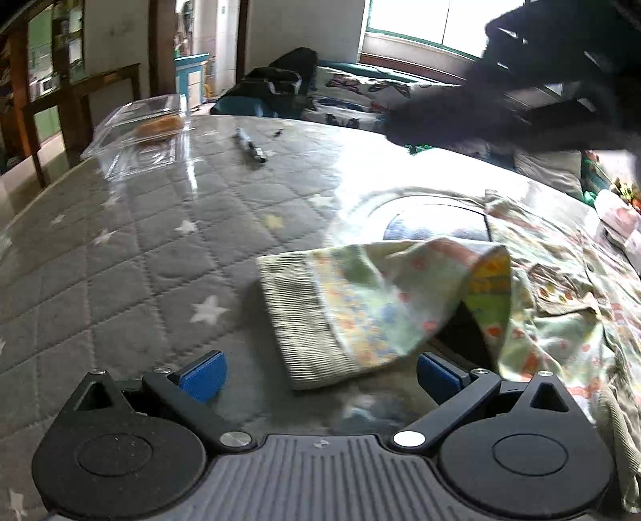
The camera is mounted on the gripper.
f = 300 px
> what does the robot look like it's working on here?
handling or folding a garment
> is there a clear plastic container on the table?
Yes, there's a clear plastic container near the far left edge.
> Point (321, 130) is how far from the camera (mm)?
466 millimetres
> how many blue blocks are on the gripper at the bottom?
two
